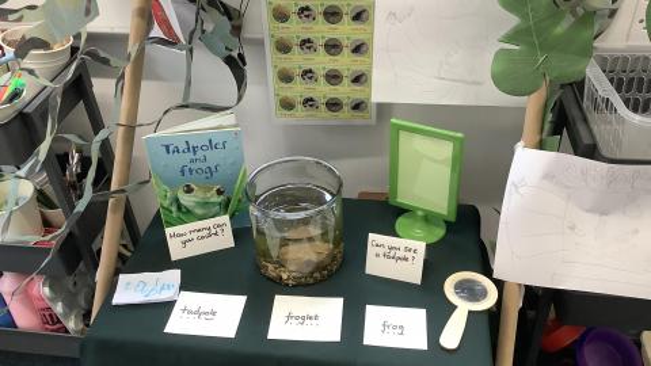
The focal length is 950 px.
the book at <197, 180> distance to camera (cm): 145.3
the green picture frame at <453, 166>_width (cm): 11.3
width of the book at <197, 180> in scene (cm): 13.4
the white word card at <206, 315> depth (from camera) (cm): 134.7
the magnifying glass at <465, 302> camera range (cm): 133.9
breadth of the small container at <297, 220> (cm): 13.0
